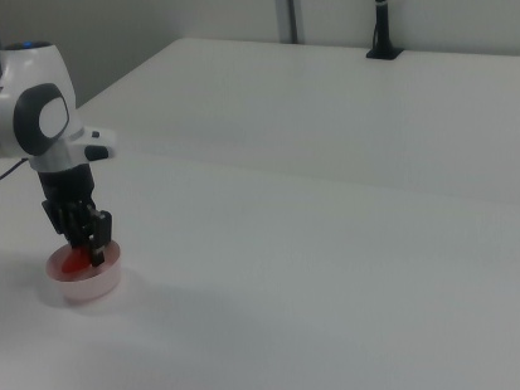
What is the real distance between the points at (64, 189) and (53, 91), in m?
0.163
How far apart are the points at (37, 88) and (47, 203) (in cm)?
25.6
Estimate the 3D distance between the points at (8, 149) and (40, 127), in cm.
5.0
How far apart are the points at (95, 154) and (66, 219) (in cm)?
14.0
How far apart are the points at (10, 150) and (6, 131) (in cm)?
2.9
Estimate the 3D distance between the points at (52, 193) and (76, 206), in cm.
4.4
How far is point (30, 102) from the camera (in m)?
0.980
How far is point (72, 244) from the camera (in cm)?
122.0
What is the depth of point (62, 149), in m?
1.090
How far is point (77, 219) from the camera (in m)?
1.164
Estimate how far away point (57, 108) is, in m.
1.021
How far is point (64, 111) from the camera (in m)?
1.044
